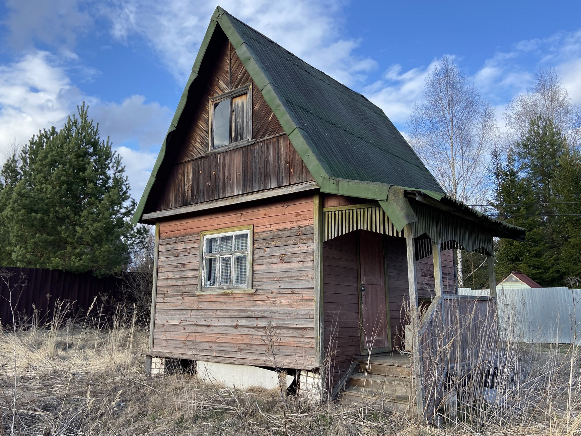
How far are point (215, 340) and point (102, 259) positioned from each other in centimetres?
771

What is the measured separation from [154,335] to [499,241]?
2192 cm

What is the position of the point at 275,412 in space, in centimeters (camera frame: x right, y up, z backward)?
(-19, -242, -581)

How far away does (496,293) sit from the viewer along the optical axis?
829 cm

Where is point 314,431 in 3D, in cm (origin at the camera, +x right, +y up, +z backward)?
(26, -233, -509)

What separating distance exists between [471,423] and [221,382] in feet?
14.1

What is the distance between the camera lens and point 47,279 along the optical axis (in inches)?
539

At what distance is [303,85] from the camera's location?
8749mm

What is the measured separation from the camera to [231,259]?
26.4ft

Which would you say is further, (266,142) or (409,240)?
(266,142)

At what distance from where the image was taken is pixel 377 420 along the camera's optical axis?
546cm

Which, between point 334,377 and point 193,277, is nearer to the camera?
point 334,377

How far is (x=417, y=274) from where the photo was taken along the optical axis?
9.06 metres

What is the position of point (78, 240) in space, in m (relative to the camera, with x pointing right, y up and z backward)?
(-6.45, -0.69, -14.28)

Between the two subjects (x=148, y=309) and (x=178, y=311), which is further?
(x=148, y=309)

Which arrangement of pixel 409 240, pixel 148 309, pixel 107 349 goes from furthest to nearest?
1. pixel 148 309
2. pixel 107 349
3. pixel 409 240

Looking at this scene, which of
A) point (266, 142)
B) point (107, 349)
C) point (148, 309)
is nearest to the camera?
point (266, 142)

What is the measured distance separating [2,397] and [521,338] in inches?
301

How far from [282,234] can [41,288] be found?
31.6ft

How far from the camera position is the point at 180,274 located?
8801mm

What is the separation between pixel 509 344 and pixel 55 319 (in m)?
10.9

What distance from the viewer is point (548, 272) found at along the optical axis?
22615 mm

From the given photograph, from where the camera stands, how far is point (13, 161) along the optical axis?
48.9 ft
